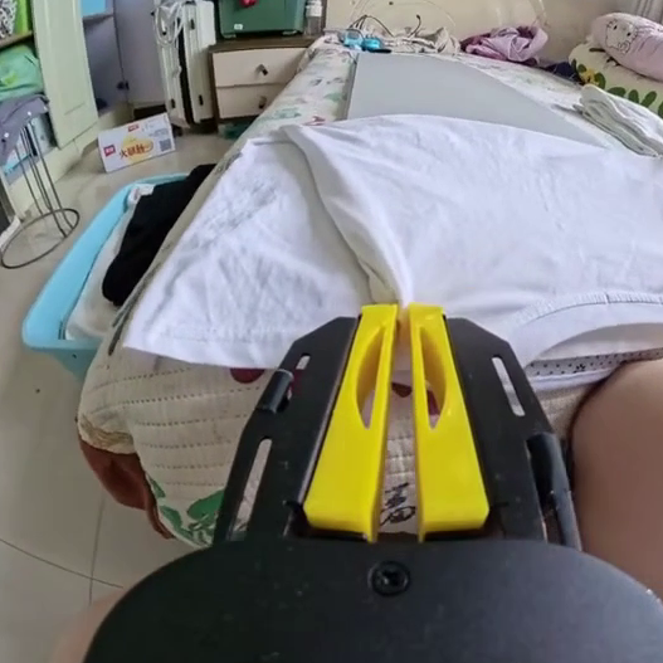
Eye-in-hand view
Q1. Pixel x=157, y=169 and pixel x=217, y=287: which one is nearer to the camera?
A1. pixel x=217, y=287

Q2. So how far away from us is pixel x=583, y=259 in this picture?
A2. 224 millimeters

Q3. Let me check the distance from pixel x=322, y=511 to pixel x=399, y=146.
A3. 368 millimeters

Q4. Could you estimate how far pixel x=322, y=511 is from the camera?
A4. 66 millimeters

